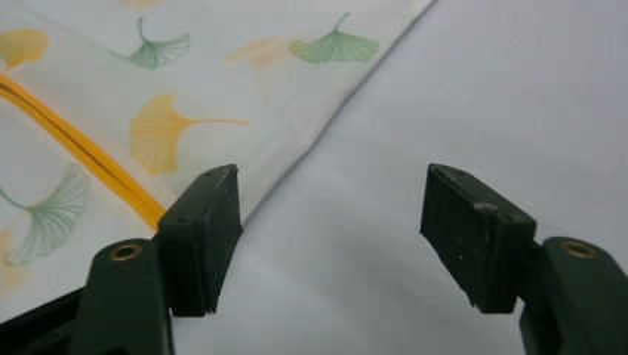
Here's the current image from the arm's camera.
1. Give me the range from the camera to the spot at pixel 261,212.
roughly 0.16 m
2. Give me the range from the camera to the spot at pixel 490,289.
roughly 0.07 m
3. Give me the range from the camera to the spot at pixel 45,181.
roughly 0.18 m
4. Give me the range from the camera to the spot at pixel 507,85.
roughly 0.18 m
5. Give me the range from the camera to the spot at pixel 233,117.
roughly 0.19 m
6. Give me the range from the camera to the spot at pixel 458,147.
roughly 0.17 m
